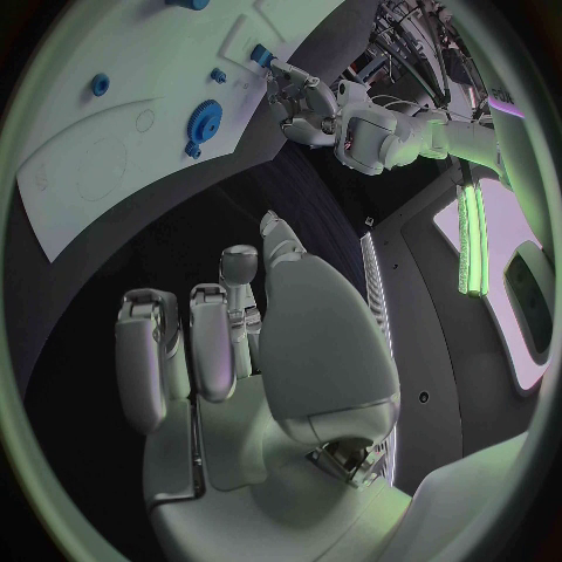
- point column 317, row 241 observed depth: 1.36 m
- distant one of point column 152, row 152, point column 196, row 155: point column 196, row 155
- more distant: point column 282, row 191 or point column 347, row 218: point column 347, row 218
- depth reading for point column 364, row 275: 2.19 m
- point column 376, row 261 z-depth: 2.13 m
